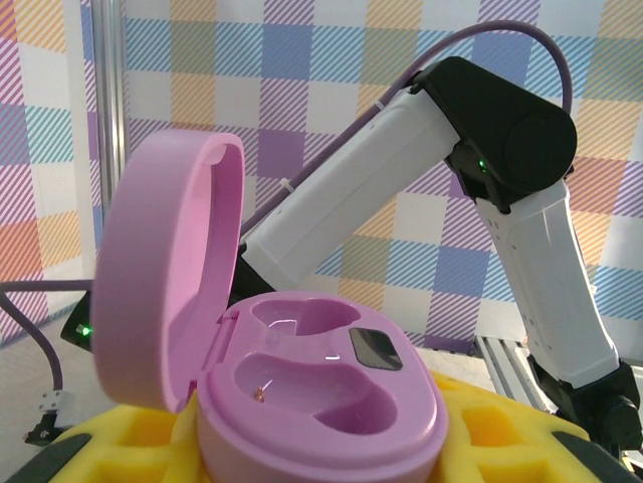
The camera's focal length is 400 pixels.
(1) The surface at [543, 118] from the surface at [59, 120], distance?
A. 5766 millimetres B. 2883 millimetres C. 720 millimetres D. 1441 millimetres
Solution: C. 720 millimetres
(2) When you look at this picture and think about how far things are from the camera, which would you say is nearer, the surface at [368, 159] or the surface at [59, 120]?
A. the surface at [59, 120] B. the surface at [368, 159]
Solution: B. the surface at [368, 159]
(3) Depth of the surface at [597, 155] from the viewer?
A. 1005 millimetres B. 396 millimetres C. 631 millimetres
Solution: C. 631 millimetres
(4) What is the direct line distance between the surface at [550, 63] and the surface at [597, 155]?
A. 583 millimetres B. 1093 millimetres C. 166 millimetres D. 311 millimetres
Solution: C. 166 millimetres
